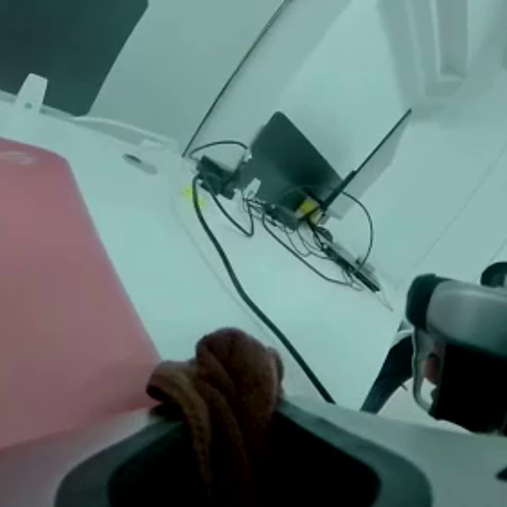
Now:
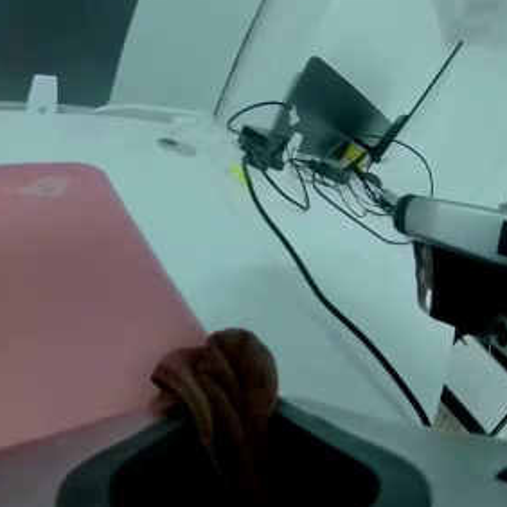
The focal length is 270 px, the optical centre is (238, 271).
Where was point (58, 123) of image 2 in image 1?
[39, 119]
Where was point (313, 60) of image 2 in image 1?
[278, 115]
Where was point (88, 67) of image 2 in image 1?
[75, 78]
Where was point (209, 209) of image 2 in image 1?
[156, 213]
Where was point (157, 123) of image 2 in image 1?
[127, 142]
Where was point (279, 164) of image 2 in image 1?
[229, 193]
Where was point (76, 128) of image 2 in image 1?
[54, 127]
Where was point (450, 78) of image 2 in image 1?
[405, 149]
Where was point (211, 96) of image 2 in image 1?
[186, 131]
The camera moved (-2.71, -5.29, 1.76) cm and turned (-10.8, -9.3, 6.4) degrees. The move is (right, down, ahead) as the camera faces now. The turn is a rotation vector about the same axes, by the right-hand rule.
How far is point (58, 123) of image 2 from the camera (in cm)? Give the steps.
Same point in image 1: (39, 119)
Lens distortion: too large to triangulate
Estimated depth ≈ 30.8 cm
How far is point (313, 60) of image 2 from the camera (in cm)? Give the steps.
Same point in image 1: (278, 115)
Lens distortion: too large to triangulate
Estimated depth ≈ 54.0 cm
